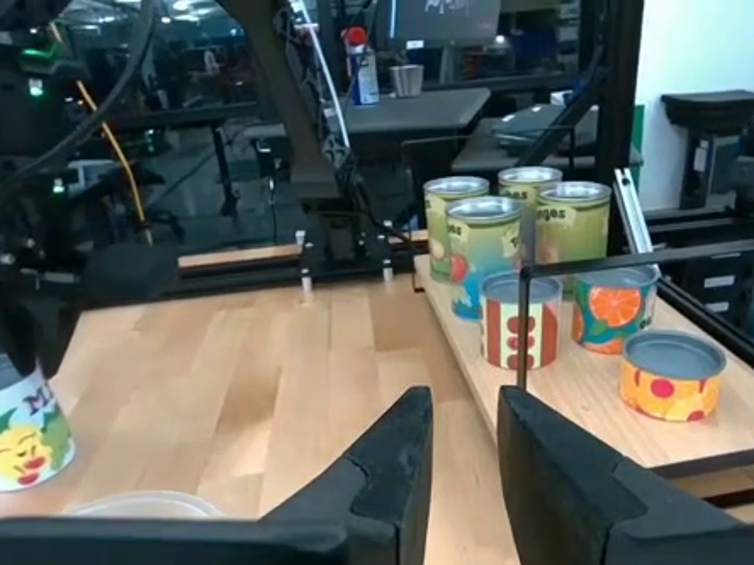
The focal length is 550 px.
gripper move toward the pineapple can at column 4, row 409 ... 29.6 centimetres left, 14.0 centimetres down and 23.7 centimetres forward
